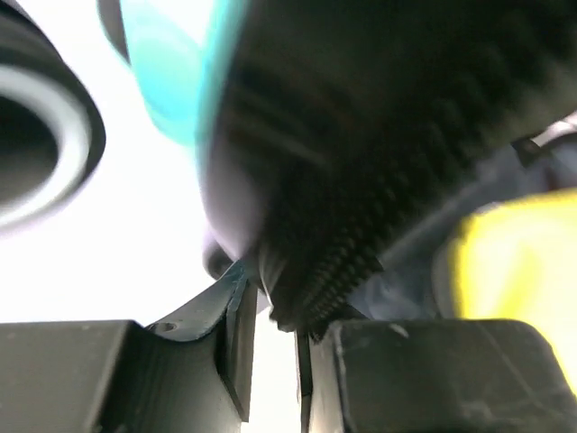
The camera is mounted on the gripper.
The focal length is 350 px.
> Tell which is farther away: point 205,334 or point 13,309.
point 13,309
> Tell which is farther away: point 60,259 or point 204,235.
point 204,235
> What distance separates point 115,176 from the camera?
around 31.5 cm
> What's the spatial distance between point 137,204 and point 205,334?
around 30.6 cm
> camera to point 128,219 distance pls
around 34.6 cm
